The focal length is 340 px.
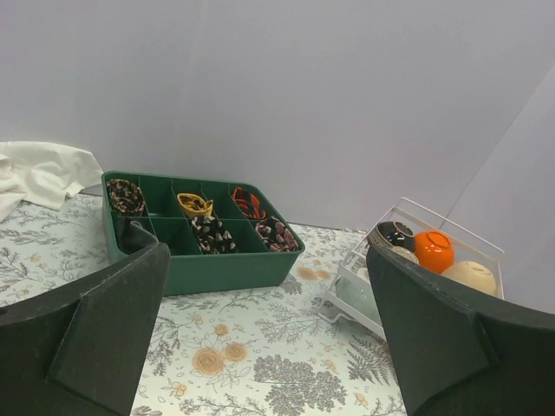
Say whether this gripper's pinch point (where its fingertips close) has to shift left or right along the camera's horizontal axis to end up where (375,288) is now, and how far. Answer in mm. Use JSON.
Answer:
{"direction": "right", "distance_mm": 45}

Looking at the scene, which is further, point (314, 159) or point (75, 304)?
point (314, 159)

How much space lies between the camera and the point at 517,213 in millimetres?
838

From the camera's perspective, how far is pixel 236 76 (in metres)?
0.64

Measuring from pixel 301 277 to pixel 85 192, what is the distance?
0.45 m

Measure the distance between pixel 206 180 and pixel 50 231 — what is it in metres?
0.28

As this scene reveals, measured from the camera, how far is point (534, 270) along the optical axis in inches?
30.84

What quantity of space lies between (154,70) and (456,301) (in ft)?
2.08

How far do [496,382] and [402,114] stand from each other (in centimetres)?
80.4

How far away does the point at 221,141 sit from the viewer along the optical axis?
27.65 inches

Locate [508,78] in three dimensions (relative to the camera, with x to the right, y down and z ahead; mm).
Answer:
(570, -318, 805)

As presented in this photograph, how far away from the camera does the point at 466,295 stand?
8.9 centimetres

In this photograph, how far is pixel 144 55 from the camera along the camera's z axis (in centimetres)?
58.0

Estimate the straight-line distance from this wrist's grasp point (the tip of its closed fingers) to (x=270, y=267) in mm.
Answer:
412

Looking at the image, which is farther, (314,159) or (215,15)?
(314,159)

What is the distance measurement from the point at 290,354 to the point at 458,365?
0.44 metres

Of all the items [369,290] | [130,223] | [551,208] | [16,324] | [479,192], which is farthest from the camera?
[479,192]

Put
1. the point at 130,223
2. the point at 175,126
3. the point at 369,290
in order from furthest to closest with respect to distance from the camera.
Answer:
the point at 175,126 > the point at 369,290 > the point at 130,223

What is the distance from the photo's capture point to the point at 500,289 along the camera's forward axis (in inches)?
26.32

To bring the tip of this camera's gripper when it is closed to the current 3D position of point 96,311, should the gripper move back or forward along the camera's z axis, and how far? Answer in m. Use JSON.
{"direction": "back", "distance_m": 0.059}

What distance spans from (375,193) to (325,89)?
0.33 m

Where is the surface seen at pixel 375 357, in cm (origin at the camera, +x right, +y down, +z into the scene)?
(16.4, 23.0, 53.2)

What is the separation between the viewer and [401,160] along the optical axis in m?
0.86

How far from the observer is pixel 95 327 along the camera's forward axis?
0.296 ft

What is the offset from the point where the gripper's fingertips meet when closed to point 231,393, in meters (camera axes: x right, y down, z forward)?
(-0.045, 0.199, 0.253)

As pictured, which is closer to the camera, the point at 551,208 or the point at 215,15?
the point at 215,15

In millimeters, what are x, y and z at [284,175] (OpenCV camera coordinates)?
(33, -82, 787)
